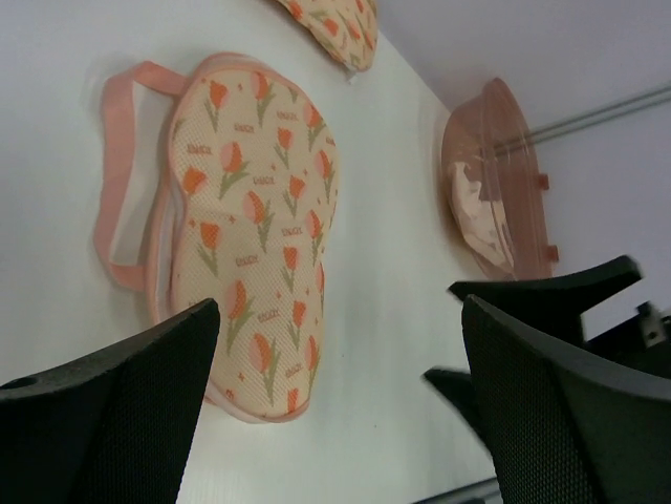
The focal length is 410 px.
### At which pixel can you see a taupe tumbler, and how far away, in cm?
not visible

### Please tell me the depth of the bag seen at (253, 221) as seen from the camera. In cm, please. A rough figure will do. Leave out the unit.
34

